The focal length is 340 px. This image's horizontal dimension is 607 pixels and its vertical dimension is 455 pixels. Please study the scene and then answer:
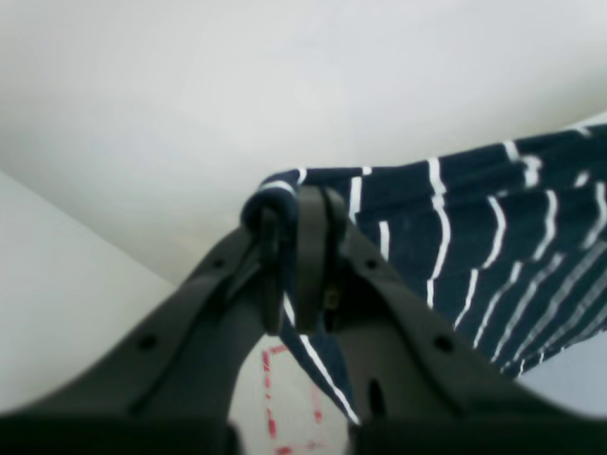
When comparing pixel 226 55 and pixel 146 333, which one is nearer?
pixel 146 333

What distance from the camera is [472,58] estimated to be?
0.558 meters

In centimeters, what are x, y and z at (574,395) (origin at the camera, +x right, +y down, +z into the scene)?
(30.1, 18.8, 37.8)

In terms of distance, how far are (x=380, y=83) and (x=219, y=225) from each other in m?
0.413

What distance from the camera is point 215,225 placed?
0.722 meters

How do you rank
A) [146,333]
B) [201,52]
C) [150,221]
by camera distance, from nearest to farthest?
1. [146,333]
2. [201,52]
3. [150,221]

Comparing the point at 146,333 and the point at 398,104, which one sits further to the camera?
the point at 398,104

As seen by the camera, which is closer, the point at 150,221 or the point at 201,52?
the point at 201,52

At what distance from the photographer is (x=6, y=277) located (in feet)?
1.701

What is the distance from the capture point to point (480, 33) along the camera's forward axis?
0.533 meters

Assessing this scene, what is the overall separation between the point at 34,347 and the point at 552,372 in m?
0.729

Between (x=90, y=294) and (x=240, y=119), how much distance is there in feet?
1.429

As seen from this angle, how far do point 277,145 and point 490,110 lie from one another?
0.391 metres

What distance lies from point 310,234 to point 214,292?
31 millimetres

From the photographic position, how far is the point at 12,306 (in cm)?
51.6

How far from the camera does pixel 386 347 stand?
2.85 inches

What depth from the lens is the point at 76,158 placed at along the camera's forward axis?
0.568 metres

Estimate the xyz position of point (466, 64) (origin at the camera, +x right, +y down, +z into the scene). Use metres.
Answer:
(0.266, -0.266, 0.563)

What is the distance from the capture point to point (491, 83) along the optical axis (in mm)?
592

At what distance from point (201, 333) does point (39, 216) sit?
0.693 meters

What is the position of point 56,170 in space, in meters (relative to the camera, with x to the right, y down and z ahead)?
(-0.420, -0.097, 0.578)

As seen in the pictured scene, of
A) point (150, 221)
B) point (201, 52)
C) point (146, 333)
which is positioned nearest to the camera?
point (146, 333)

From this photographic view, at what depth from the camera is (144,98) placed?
51.6cm
